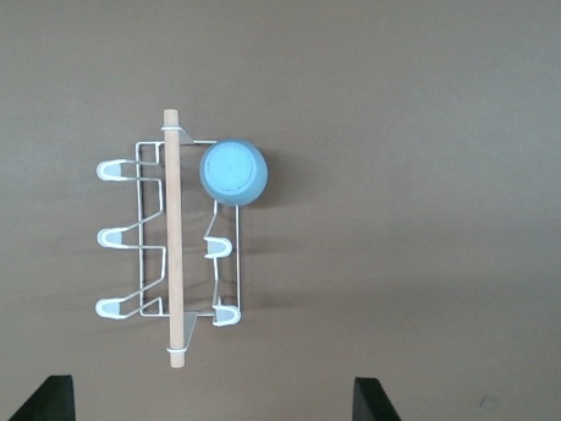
cup visible?

yes

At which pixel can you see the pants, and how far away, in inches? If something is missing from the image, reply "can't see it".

can't see it

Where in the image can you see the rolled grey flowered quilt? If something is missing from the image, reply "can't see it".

can't see it

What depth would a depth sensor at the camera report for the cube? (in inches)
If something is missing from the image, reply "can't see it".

can't see it

